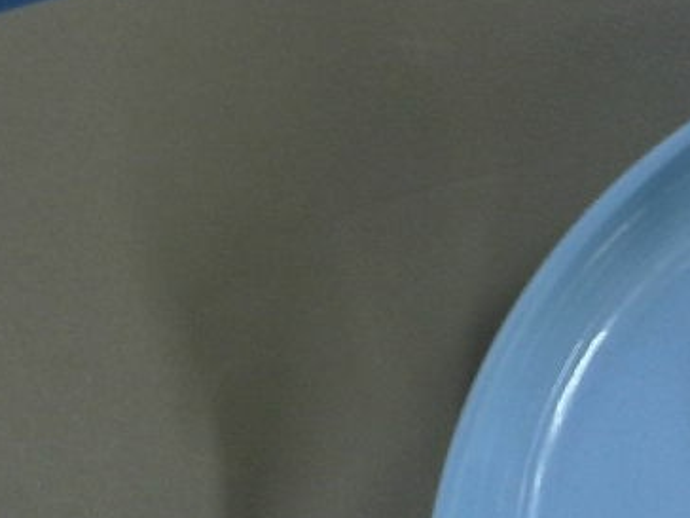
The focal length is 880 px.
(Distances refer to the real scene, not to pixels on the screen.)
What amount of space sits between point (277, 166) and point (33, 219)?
4.4 cm

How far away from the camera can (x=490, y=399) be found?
0.157 m

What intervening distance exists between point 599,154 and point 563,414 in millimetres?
50

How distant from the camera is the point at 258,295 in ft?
0.541

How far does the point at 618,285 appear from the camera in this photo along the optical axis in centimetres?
16.0

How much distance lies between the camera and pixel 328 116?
6.39 inches

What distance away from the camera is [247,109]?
0.527 feet

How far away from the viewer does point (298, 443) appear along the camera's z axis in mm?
169

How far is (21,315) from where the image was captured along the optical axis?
161 millimetres

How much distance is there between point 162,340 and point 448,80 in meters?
0.072

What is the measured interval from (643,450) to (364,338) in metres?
0.056

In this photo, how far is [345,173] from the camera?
0.538 feet

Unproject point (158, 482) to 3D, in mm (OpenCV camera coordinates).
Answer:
(-34, 41, 167)

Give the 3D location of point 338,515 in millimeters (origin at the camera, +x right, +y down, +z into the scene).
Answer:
(-1, 48, 172)

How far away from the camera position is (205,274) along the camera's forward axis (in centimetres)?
16.3

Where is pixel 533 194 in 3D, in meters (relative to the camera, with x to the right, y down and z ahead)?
(0.036, -0.012, 0.168)

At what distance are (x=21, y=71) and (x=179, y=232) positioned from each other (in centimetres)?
3.9

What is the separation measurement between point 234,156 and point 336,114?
2.0 cm
